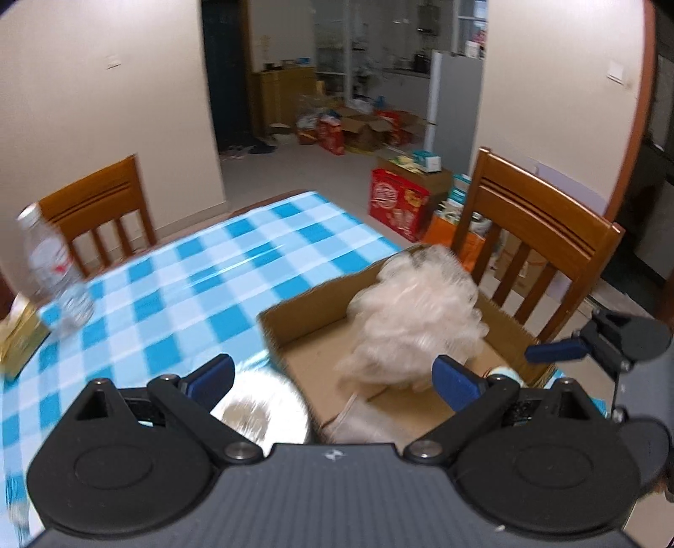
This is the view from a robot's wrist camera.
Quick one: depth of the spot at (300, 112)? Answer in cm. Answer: ~344.4 cm
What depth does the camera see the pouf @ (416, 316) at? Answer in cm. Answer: ~29.6 cm
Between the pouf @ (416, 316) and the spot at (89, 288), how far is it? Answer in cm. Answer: ~60.0 cm
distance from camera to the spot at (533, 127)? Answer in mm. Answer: ~1238 mm
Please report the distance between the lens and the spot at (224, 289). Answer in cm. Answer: ~48.8 cm
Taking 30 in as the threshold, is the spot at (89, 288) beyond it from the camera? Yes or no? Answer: no
